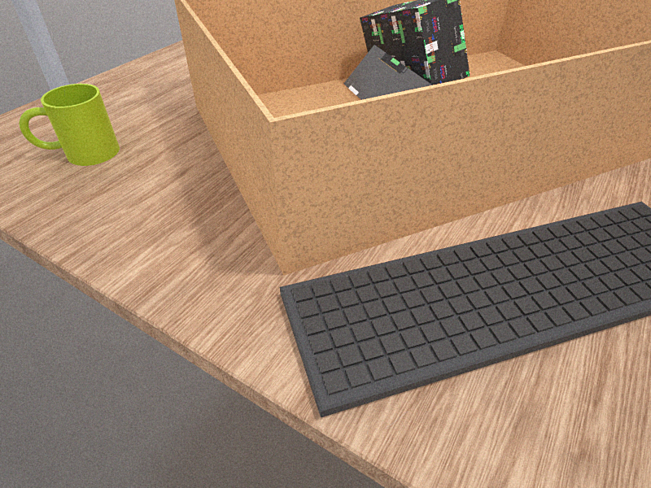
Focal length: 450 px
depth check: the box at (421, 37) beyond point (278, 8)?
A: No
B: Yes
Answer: A: No
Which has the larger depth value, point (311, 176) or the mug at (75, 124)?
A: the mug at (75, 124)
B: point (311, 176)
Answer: A: the mug at (75, 124)
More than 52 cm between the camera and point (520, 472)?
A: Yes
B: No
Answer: B: No
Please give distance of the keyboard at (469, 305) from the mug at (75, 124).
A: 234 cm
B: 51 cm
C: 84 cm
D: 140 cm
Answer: B: 51 cm
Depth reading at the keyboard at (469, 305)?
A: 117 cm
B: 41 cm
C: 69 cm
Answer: B: 41 cm
